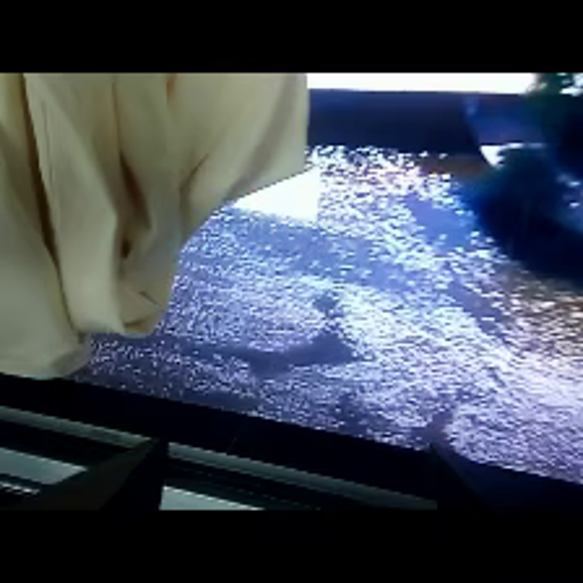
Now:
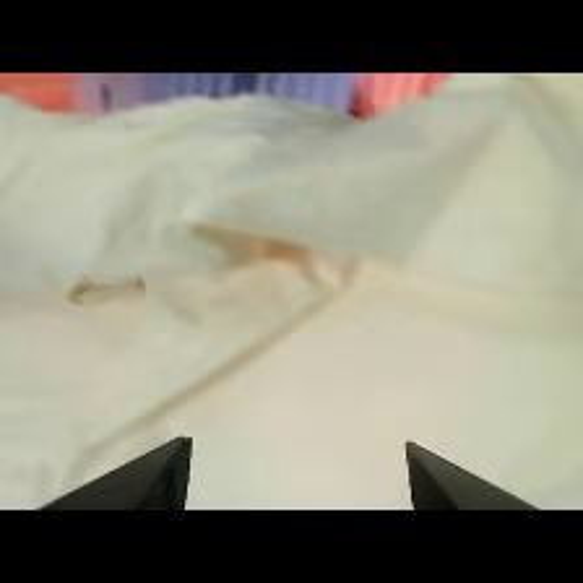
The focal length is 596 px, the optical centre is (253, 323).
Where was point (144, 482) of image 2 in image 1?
on the gripper
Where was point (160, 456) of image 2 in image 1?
on the gripper
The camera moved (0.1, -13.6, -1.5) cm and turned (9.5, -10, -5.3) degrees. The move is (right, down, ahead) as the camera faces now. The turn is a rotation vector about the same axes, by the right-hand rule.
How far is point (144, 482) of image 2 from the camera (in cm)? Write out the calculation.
In image 1: it moves with the camera, so can't triangulate
Depth ≈ 12.9 cm
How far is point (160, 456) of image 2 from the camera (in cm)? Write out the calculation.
In image 1: it moves with the camera, so can't triangulate
Depth ≈ 14.6 cm
